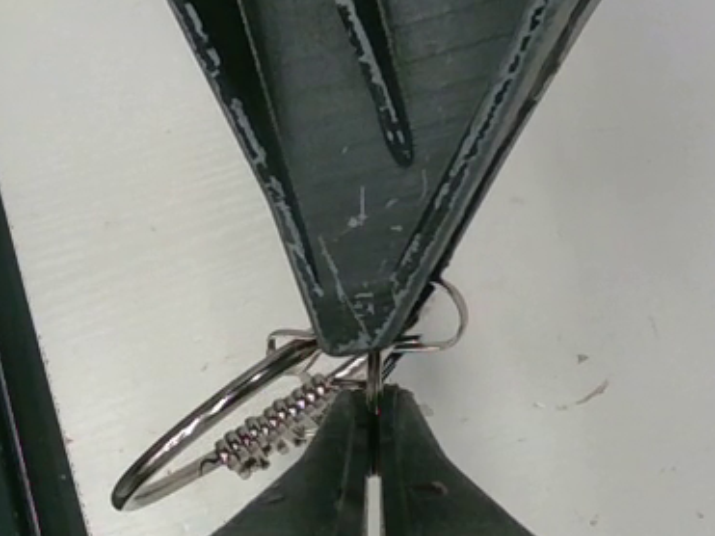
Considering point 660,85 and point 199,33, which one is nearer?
point 199,33

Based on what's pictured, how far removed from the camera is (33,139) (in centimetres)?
39.5

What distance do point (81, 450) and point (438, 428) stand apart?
0.518ft

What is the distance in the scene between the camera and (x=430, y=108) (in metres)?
0.12

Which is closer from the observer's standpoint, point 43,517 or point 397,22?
point 397,22

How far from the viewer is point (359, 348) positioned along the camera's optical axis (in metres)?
0.14

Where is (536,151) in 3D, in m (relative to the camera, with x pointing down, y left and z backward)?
(-0.054, -0.084, -0.389)

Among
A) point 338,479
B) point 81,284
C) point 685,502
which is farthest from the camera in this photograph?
point 81,284

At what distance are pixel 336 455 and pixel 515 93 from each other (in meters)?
0.06

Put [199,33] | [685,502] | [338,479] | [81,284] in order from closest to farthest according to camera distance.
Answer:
[338,479]
[199,33]
[685,502]
[81,284]

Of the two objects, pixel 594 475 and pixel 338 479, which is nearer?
pixel 338 479

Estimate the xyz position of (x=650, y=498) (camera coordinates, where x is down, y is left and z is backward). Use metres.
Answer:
(0.102, -0.129, -0.358)

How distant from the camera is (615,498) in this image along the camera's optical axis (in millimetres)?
358

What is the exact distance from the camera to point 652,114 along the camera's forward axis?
391 mm

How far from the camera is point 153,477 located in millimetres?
364

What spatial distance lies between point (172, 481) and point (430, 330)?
132 mm

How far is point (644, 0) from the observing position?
0.40 m

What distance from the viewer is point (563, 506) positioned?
0.36 metres

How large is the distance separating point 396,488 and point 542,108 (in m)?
0.32

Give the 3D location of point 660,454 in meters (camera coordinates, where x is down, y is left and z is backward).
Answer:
(0.083, -0.135, -0.362)

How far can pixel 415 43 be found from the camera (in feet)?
0.39

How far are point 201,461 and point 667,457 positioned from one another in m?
0.21

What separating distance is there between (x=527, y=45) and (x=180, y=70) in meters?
0.31
